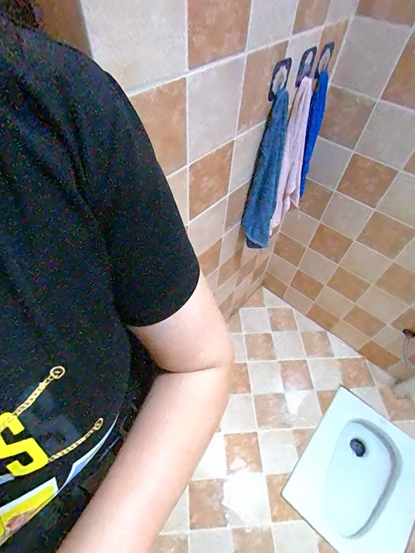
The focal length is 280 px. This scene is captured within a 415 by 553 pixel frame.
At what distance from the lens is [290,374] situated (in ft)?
4.74

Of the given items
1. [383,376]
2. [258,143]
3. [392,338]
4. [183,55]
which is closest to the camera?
[183,55]

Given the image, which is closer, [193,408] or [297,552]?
[193,408]

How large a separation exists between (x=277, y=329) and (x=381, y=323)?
0.49m

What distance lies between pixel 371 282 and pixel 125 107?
125.6cm

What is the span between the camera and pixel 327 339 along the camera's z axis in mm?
1501

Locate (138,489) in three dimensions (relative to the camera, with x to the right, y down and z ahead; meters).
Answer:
(-0.052, 0.163, 0.215)

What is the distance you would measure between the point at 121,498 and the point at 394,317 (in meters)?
1.28

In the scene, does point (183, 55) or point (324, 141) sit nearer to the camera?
point (183, 55)

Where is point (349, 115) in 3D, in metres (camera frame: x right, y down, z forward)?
(0.484, -0.549, 0.961)

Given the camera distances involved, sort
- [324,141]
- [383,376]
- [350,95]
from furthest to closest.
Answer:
[383,376]
[324,141]
[350,95]

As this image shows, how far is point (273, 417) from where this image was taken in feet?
4.22

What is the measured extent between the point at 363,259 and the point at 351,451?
94.2 centimetres

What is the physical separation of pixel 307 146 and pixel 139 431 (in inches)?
37.99

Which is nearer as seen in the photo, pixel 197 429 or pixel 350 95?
pixel 197 429

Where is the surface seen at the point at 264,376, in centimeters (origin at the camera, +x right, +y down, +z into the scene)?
(27.8, 48.6, 136.4)

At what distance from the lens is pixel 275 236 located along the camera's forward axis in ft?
4.32

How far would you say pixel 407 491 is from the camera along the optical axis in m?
1.14

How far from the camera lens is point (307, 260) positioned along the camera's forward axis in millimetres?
1372

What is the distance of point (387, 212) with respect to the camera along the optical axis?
1.01m

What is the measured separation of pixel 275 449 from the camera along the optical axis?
3.988ft

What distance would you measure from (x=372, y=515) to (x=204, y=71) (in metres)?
1.59

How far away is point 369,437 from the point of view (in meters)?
1.32
